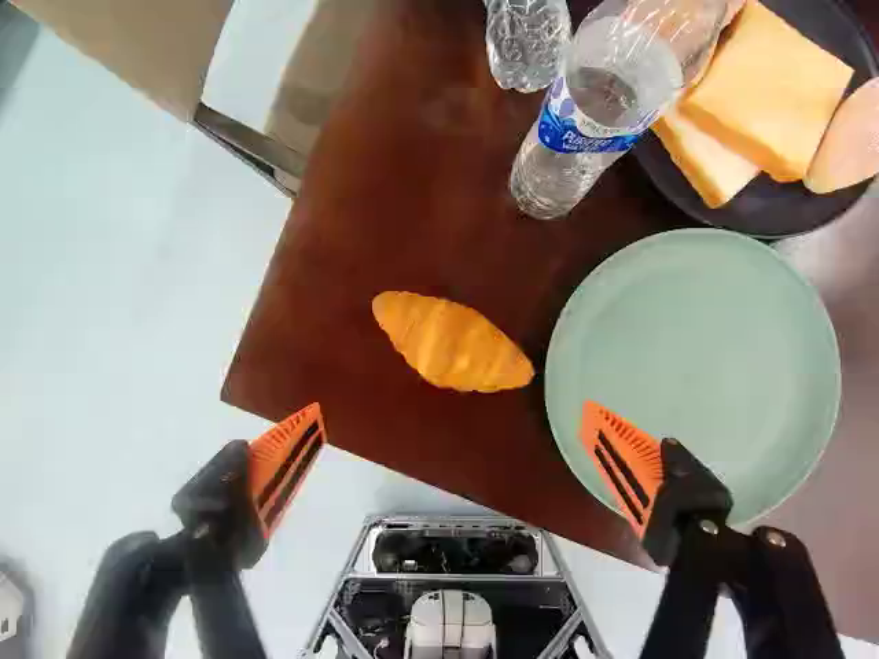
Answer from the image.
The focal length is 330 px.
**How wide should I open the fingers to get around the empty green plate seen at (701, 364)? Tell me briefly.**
The empty green plate seen at (701, 364): about 25.8 cm.

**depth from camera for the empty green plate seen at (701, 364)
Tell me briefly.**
Its depth is about 29.2 cm.

